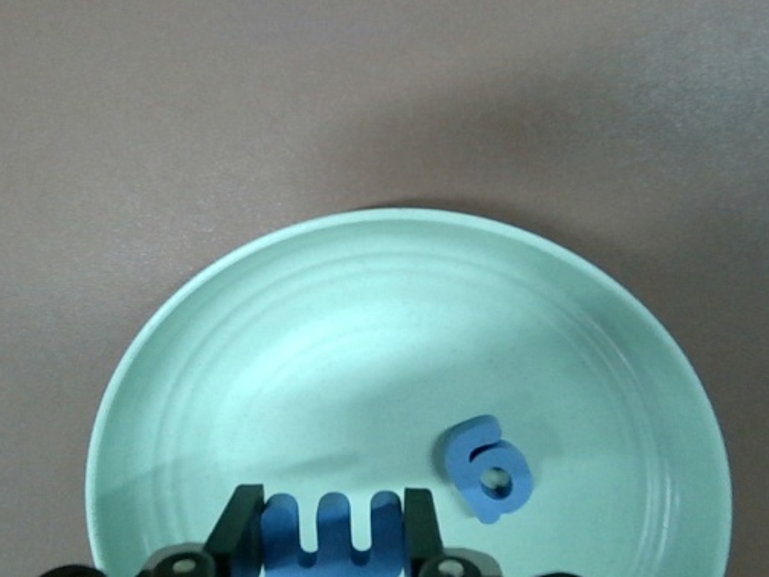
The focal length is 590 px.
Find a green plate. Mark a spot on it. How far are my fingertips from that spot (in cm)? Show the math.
Where the fingertips would meet: pixel (332, 536), depth ≈ 16.4 cm
Green plate: pixel (312, 367), depth ≈ 19.7 cm
Forward = object depth − fingertip depth = 19.7 − 16.4 = 3.3 cm
Right of the fingertips ≈ -0.9 cm
Down from the fingertips ≈ -4.4 cm
Total distance = √(forward² + right² + down²) = √(3.3² + (-0.9)² + (-4.4)²) = 5.6 cm
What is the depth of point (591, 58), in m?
0.179
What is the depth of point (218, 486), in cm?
20.7
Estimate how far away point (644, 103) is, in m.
0.180
